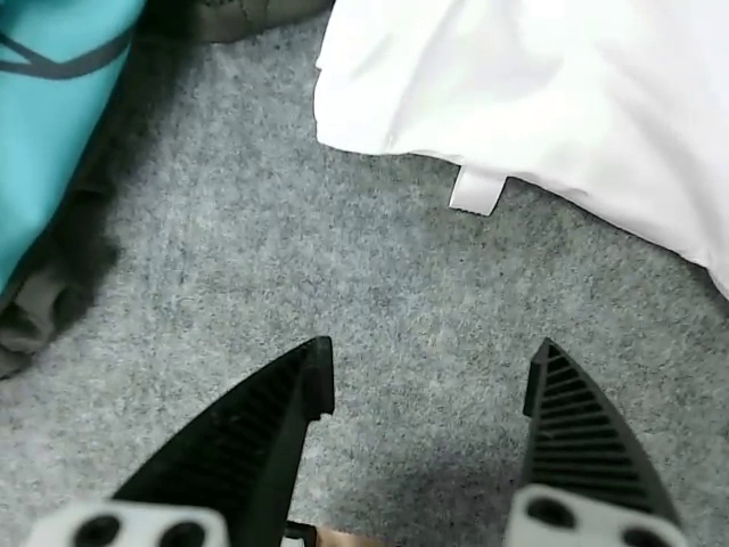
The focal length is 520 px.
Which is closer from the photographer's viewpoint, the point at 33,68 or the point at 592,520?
the point at 592,520

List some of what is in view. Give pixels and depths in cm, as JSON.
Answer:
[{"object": "small tag", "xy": [476, 190], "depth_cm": 17.1}, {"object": "teal shirt", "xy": [58, 104], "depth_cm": 13.3}]

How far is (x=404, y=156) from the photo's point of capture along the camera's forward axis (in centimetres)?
16.9

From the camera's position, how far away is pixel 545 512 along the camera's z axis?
0.071m

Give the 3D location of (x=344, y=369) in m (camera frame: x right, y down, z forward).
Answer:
(-0.003, 0.038, 0.192)

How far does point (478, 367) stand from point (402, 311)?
0.118 feet

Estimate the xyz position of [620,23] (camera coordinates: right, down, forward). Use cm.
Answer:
(8.0, -7.3, 15.5)

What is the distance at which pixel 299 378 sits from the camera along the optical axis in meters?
0.113

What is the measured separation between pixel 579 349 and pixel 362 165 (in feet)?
0.336

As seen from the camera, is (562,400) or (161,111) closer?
(562,400)

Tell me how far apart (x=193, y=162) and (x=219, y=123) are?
0.016m

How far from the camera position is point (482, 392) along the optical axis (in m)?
0.194

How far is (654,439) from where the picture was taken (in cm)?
19.8

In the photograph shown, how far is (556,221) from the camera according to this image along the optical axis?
17.5 centimetres

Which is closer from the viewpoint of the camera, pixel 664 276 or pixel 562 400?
pixel 562 400

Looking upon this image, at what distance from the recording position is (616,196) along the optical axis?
17.1 cm

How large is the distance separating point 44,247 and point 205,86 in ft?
0.234

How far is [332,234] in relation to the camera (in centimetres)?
17.7
